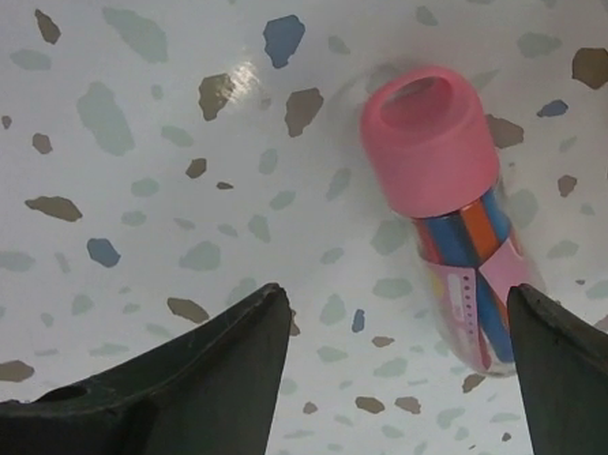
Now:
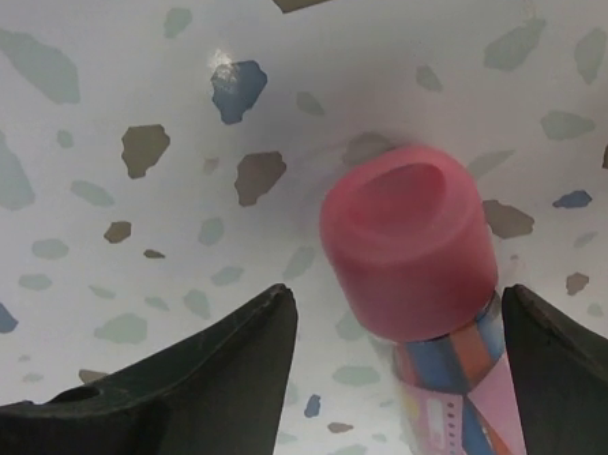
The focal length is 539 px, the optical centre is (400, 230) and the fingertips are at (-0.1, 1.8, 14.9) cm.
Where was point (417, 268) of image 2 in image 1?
[431, 152]
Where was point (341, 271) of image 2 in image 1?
[378, 166]
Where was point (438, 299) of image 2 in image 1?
[451, 179]
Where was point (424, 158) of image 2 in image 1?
[434, 73]
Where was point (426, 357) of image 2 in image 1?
[443, 234]
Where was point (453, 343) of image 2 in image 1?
[466, 220]
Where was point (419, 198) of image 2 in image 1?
[434, 102]
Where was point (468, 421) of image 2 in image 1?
[480, 293]
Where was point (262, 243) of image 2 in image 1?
[308, 168]
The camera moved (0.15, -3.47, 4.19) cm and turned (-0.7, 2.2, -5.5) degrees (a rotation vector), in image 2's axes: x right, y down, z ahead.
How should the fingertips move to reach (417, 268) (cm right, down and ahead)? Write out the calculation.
Same point in image 1: (431, 152)
Lens distortion: small
With the camera's turn undone = (431, 152) rotated by (0.7, -2.2, 5.5) degrees = (418, 148)
Parallax in y = 148 - 268 = -120 px
Pixels from centre = 148 - 230 = -82 px
Depth = (focal length × move down - pixels from centre × move ahead) / parallax = (539 × (-3.47) - (-82) × 4.19) / (-120) = (-1870.33 - (-343.58)) / (-120) = -1526.75 / (-120) = 12.7 cm
Right of the camera = (x - centre x) × depth / focal length = (417 - 400) × 12.7 / 539 = 0.4 cm
Down from the camera = (y - centre y) × depth / focal length = (268 - 230) × 12.7 / 539 = 0.9 cm
Offset = (right, down, depth) - fingertips = (0.4, 0.9, 12.7) - (-0.1, 1.8, 14.9) = (0.5, -0.9, -2.2) cm
Between the fingers? no
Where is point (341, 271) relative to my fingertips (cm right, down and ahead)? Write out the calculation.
Same point in image 1: (378, 166)
Lens distortion: small
With the camera's turn undone = (378, 166) rotated by (0.7, -2.2, 5.5) degrees = (364, 156)
Parallax in y = 156 - 271 = -115 px
Pixels from centre = 156 - 230 = -74 px
Depth = (focal length × move down - pixels from centre × move ahead) / parallax = (539 × (-3.47) - (-74) × 4.19) / (-115) = (-1870.33 - (-310.06)) / (-115) = -1560.27 / (-115) = 13.6 cm
Right of the camera = (x - centre x) × depth / focal length = (341 - 400) × 13.6 / 539 = -1.5 cm
Down from the camera = (y - centre y) × depth / focal length = (271 - 230) × 13.6 / 539 = 1.0 cm
Offset = (right, down, depth) - fingertips = (-1.5, 1.0, 13.6) - (-0.1, 1.8, 14.9) = (-1.4, -0.8, -1.3) cm
Between the fingers? maybe
